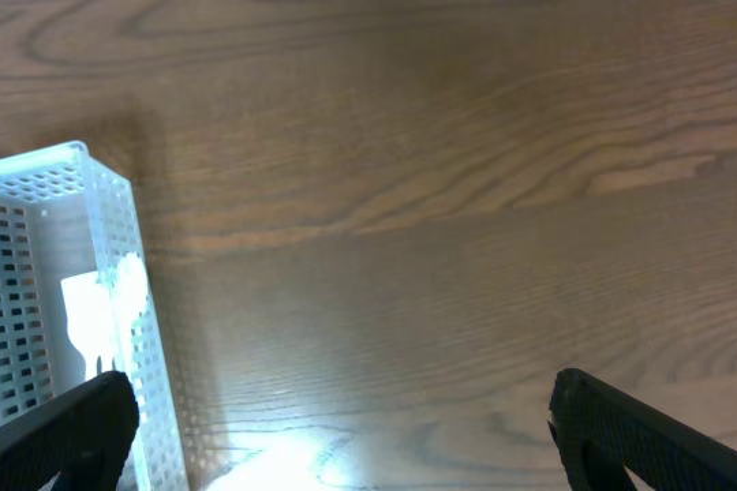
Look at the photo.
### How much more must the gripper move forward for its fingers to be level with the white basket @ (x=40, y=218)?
32.6 centimetres

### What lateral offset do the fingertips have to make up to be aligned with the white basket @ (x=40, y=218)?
28.9 centimetres to the left

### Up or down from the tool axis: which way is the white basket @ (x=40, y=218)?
down

